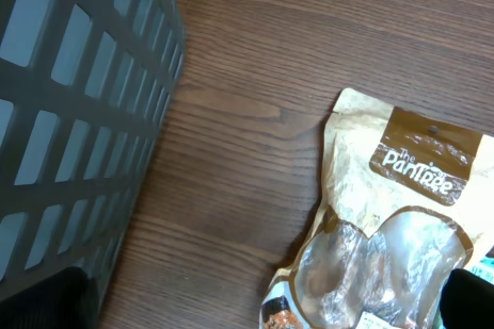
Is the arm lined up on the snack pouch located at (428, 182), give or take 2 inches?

No

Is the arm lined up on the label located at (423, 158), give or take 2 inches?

No

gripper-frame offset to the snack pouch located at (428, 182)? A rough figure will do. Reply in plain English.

Measured from the fingertips in the gripper's own frame, the snack pouch located at (428, 182) lies 13 centimetres right, 5 centimetres down and 16 centimetres forward.

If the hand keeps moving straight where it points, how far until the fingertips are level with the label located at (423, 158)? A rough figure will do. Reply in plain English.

The approach-axis offset between the TCP and the label located at (423, 158) is 17 centimetres.

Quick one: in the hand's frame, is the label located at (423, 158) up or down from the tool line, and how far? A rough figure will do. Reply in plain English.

The up/down move of the end effector in its own frame that lines it up with the label located at (423, 158) is 4 centimetres down.

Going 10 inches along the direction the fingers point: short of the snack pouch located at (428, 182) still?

No

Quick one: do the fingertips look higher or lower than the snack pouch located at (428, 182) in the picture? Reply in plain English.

The fingertips are lower in the picture.

